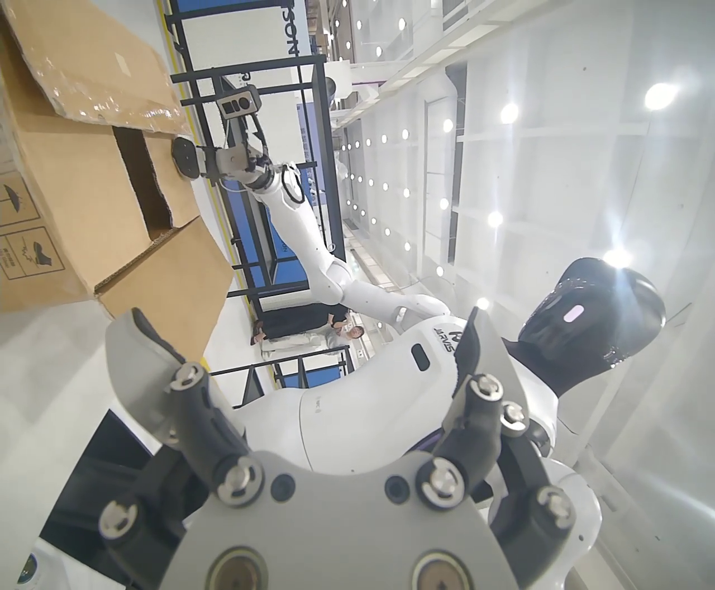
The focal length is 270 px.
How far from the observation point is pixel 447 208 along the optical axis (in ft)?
18.66

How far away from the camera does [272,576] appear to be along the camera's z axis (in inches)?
1.68

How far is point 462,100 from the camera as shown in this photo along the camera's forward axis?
4.78 metres

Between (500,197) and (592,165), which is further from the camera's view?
(500,197)

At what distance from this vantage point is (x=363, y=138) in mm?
6901

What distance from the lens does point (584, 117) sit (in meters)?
3.32

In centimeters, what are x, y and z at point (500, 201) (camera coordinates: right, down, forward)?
(286.0, -176.4, 472.0)

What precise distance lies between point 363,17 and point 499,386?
7.36 meters

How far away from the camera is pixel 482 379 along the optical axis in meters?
0.08

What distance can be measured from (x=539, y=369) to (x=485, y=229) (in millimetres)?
5425

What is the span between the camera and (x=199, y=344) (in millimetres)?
307

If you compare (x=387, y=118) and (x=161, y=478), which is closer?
(x=161, y=478)

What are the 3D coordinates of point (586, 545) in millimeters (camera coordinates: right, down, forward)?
(277, 277, 263)

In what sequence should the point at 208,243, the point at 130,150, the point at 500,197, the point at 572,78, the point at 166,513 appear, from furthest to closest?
the point at 500,197 → the point at 572,78 → the point at 208,243 → the point at 130,150 → the point at 166,513

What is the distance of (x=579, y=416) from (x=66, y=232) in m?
6.41

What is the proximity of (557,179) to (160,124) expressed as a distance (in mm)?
5264

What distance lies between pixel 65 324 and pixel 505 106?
5762mm

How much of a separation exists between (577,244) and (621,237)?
51.7 centimetres

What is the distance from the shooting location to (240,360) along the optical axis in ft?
9.20

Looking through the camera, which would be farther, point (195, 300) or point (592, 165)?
point (592, 165)

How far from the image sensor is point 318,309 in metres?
3.58

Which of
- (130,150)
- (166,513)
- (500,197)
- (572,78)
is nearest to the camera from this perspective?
(166,513)

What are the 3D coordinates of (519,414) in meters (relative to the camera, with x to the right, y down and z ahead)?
(0.052, 0.034, 0.076)
